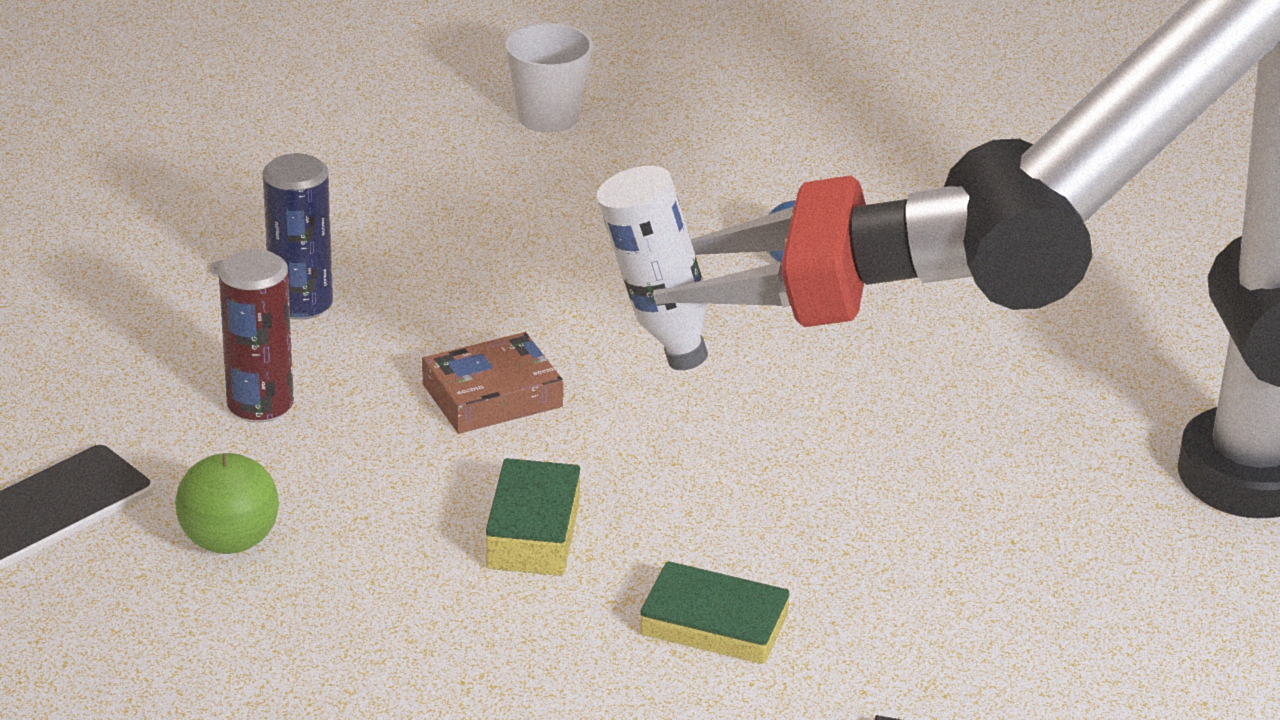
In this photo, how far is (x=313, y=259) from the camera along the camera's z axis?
7.996 ft

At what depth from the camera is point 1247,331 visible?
2.194 m

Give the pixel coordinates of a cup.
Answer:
[548,74]

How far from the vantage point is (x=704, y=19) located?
9.552ft

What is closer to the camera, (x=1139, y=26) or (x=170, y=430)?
(x=170, y=430)

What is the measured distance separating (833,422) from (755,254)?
0.812ft

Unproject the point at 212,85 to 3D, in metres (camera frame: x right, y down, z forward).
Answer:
(-0.399, -0.256, 2.780)

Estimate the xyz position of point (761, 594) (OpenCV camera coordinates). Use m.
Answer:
(0.088, 0.170, 2.162)

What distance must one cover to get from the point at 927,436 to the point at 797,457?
10.9 cm

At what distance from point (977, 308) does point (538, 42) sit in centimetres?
50.7

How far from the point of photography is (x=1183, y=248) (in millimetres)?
2600

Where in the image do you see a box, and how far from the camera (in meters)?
(492,382), 2.360 meters

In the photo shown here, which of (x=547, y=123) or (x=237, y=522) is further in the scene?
(x=547, y=123)

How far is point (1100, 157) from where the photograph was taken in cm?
203.1

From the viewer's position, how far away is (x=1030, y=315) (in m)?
2.509

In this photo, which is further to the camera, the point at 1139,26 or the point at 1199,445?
the point at 1139,26

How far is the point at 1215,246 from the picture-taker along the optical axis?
260.5 cm

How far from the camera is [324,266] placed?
2451mm

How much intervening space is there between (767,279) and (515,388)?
34.7cm
